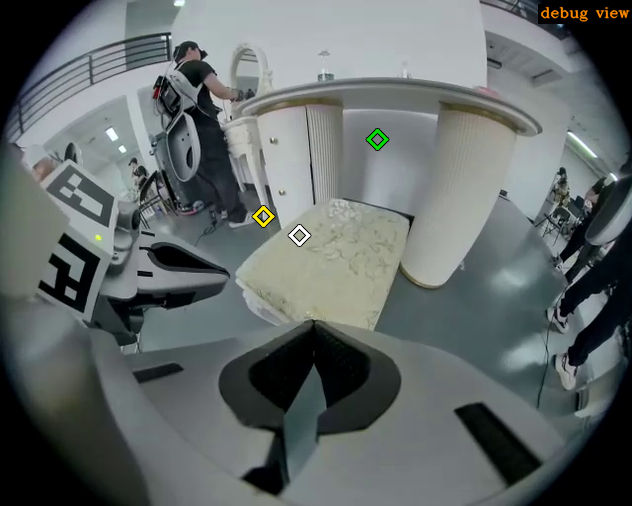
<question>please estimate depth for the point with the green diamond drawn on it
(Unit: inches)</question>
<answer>In camera coordinates, the point with the green diamond drawn on it has a depth of 28.9 in.</answer>
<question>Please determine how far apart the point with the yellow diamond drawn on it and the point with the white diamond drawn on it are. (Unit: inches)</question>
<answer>The point with the yellow diamond drawn on it and the point with the white diamond drawn on it are 38.1 in apart.</answer>
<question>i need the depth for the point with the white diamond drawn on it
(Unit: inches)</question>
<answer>Looking through the camera, the point with the white diamond drawn on it is about 11.1 in away.</answer>
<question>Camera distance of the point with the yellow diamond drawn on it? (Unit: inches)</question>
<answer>The camera is separated from the point with the yellow diamond drawn on it by 44.5 in.</answer>
